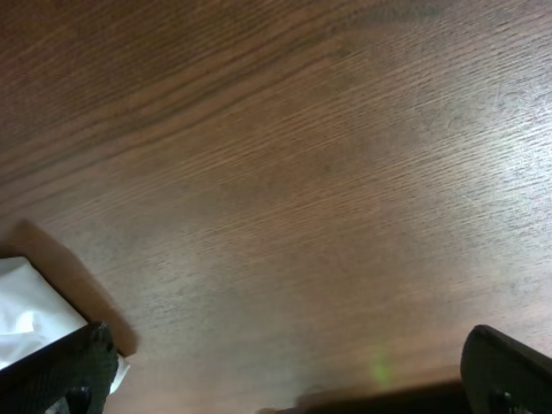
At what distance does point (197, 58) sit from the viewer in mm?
189

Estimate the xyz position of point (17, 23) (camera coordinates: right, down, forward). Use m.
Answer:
(-0.128, -0.091, 0.188)

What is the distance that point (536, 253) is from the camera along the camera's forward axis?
238 millimetres

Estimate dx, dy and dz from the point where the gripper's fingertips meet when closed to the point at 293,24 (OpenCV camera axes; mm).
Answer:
(5, -121, 80)

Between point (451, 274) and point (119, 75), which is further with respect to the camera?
point (451, 274)

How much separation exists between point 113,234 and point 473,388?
0.780ft

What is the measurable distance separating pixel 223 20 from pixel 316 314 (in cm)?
21.4

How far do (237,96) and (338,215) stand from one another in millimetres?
96

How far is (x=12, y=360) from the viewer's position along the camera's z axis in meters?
0.301

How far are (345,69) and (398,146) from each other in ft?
0.172

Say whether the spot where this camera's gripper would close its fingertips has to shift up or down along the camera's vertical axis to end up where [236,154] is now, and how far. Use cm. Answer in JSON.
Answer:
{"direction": "up", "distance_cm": 6.5}

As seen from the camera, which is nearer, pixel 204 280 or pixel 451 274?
pixel 451 274

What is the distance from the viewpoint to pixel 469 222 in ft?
0.751

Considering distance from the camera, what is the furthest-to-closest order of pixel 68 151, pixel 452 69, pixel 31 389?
1. pixel 68 151
2. pixel 452 69
3. pixel 31 389

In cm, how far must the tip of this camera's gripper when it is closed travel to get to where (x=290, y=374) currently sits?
27.4

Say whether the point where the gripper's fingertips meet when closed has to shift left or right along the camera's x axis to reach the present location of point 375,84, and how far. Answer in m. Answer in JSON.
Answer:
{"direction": "right", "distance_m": 0.047}

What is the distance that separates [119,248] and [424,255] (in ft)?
0.700

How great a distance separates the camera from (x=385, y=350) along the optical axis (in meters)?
0.309

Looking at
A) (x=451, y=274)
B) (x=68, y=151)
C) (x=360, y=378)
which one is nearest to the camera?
(x=68, y=151)

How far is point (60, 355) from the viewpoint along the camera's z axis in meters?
0.075

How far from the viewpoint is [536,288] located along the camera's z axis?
0.837 ft

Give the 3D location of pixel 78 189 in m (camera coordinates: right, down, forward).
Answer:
(-0.126, -0.011, 0.243)

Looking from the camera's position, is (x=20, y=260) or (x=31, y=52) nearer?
(x=31, y=52)

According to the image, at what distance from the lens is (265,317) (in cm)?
29.9

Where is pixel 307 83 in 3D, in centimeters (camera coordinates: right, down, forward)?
(1.6, -6.3, 19.0)

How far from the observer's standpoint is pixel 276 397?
36.7 cm

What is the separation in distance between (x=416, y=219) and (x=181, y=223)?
0.502 ft
